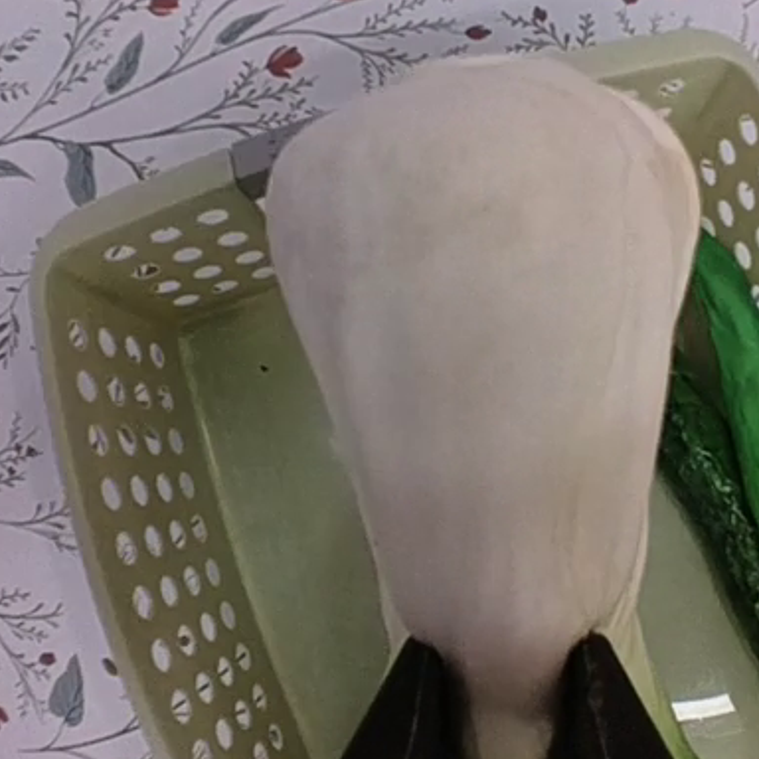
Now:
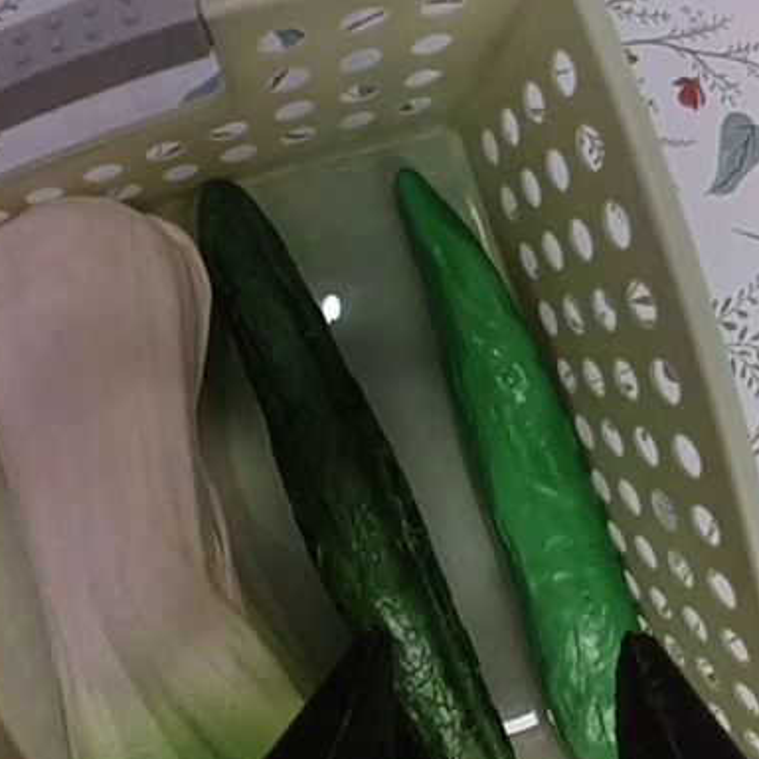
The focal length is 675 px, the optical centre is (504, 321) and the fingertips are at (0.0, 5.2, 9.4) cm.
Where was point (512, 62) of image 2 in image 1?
[711, 124]
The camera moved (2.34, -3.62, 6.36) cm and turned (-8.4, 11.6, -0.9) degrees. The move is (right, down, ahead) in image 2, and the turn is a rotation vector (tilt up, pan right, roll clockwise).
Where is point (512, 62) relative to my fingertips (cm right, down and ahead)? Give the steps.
Match in image 1: (711, 124)
Lens distortion: too large to triangulate
Depth by eye: about 13.3 cm
Right of the camera: about 0.2 cm
Down from the camera: about -5.4 cm
Offset = (right, down, depth) - fingertips = (0.2, -5.4, 13.3) - (0.0, 5.2, 9.4) = (0.2, -10.6, 3.9) cm
If I closed now, would that point be between the fingertips? no
